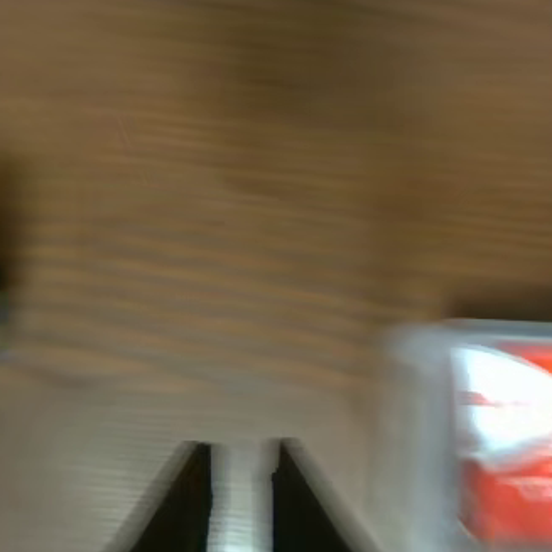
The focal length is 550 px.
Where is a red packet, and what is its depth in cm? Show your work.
Location: (541, 392)
Endpoints: (542, 345), (545, 543)
Apparent size = √((545 − 542)² + (543 − 345)²) = 198 px
Physical size ≈ 8.7 cm
Depth = focal length × physical size ÷ apparent size = 550 × 8.7 ÷ 198 = 24.2 cm
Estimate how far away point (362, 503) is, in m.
0.273
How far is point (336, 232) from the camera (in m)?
0.273
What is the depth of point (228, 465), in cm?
27.3
